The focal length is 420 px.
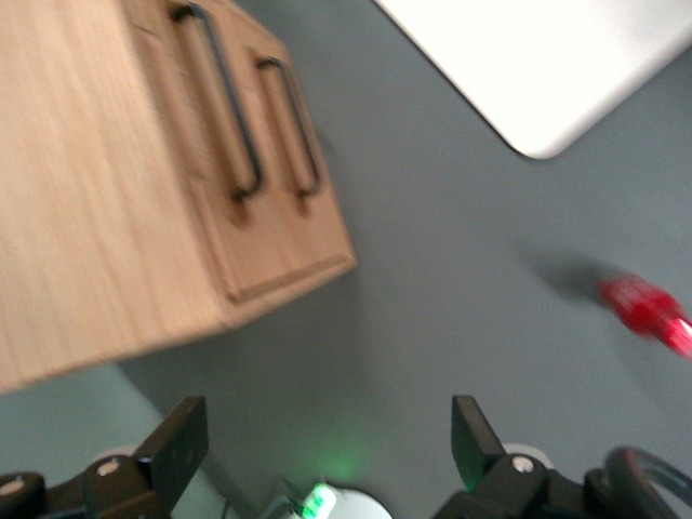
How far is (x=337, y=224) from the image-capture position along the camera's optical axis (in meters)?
0.584

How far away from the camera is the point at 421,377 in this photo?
609mm

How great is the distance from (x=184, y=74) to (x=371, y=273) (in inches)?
14.17

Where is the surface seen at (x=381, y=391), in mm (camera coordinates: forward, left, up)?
(631, -46, -200)

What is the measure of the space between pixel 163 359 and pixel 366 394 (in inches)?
14.78

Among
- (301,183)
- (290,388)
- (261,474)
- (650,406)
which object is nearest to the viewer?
(301,183)

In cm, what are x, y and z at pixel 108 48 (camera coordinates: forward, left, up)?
(29.7, 17.5, 15.3)

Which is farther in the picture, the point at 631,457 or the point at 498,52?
the point at 498,52

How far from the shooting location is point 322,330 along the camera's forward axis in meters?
0.644

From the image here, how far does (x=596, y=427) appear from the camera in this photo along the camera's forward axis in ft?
1.798

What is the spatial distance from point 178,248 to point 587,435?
563mm

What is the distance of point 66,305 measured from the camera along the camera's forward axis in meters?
0.351

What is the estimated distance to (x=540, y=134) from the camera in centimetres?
51.5

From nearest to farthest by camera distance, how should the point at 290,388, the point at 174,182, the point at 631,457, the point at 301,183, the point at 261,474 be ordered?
the point at 631,457 < the point at 174,182 < the point at 301,183 < the point at 290,388 < the point at 261,474

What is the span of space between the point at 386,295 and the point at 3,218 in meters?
0.439

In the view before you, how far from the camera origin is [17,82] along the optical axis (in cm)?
32.6

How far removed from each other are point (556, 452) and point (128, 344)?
21.81 inches

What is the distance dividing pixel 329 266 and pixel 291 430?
33.2 cm

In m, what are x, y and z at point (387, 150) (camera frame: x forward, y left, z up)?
(0.574, -0.051, 0.151)

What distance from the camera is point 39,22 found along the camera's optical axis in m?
0.312

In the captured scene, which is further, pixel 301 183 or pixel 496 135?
pixel 496 135

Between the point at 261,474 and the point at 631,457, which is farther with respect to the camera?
the point at 261,474

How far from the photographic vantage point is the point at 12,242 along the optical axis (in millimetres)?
357
